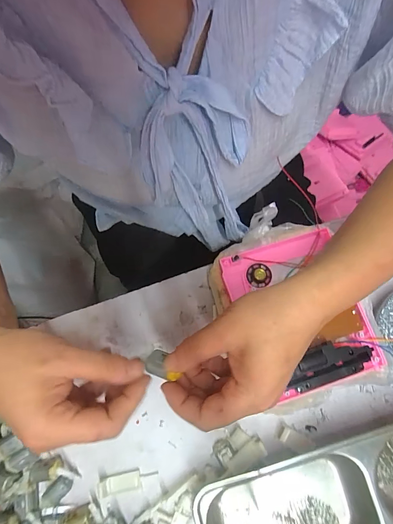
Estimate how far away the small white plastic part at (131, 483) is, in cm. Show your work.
Opposite edges: (97, 489), (158, 473)
Physical size: about 6.6 cm
Size in the image = sqrt((158 - 97)^2 + (489 - 473)^2) = 63 px
Focal length: about 300 px
Distance from the camera = focal length * physical size / size in the image = 300 * 6.6 / 63 = 31.4 cm
